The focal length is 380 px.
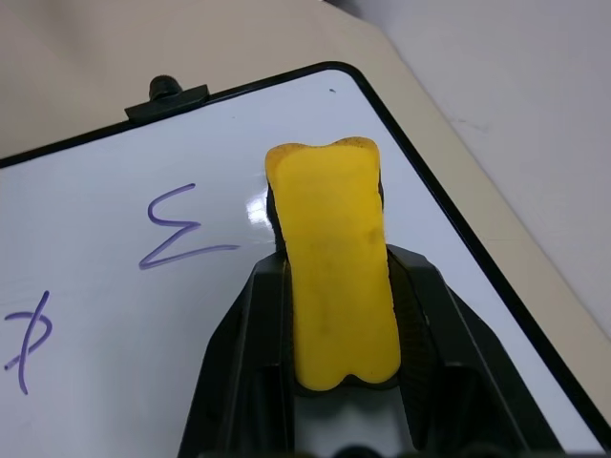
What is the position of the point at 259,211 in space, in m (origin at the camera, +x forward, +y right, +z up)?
(0.122, -0.013, 0.006)

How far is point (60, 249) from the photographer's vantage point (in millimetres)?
122

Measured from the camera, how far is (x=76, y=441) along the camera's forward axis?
98 millimetres

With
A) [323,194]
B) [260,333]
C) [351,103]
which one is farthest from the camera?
[351,103]

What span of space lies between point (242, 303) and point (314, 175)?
0.128 ft

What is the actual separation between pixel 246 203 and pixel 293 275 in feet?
0.141

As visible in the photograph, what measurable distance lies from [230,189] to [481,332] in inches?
3.43

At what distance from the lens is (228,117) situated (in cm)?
13.7

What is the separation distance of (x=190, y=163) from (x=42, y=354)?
73 millimetres

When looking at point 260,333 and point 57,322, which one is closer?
point 260,333

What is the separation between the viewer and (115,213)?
0.126 m

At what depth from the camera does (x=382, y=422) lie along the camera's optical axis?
95mm

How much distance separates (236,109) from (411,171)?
0.218ft

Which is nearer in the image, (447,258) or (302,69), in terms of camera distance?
(447,258)

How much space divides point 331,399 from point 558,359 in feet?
0.193

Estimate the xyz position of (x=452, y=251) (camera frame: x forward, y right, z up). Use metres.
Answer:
(0.108, 0.043, -0.007)

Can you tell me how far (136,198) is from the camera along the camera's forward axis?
128 mm

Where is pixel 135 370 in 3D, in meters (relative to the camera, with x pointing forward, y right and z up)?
(0.104, -0.046, -0.040)

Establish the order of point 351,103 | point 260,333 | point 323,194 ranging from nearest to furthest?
point 260,333 < point 323,194 < point 351,103

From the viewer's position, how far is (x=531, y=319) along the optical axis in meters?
0.101

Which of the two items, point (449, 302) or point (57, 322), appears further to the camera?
point (57, 322)

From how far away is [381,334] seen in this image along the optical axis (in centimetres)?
8.3

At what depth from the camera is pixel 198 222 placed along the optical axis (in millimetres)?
123
